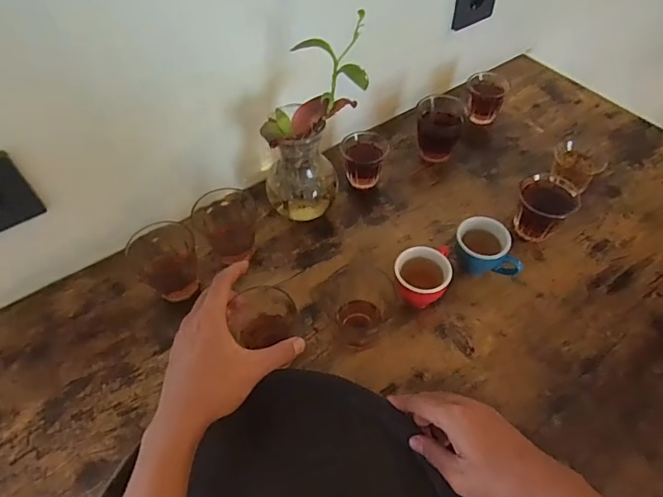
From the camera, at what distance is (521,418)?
490 millimetres

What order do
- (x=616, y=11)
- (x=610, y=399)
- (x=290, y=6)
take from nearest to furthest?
(x=610, y=399), (x=290, y=6), (x=616, y=11)

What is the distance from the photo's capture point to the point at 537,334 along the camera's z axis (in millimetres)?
533

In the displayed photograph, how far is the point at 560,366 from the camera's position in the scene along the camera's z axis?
20.16 inches

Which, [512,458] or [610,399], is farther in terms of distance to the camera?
[610,399]

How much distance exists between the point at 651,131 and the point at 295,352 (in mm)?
691

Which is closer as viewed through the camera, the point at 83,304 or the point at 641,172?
the point at 83,304

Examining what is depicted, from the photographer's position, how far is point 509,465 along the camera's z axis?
1.265 feet

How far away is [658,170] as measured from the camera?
689 mm

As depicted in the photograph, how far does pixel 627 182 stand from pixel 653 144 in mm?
107

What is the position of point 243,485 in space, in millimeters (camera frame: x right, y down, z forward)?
(-80, 217, 427)

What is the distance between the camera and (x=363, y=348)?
0.534 metres

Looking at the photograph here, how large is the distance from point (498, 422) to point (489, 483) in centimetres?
5.0

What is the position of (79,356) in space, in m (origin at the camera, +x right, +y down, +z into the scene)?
(-0.293, 0.125, 0.541)

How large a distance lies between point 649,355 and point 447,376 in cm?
23.3

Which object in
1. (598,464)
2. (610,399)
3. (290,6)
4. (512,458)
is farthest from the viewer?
(290,6)

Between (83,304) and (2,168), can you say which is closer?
(2,168)

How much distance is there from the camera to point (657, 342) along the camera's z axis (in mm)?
530

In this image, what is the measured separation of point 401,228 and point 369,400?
24.9cm

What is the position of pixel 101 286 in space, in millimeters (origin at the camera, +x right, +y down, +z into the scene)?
(-297, 49, 597)

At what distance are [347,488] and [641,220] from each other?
1.730ft

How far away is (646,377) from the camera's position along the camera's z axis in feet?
1.673

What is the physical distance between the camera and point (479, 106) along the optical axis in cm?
75.5
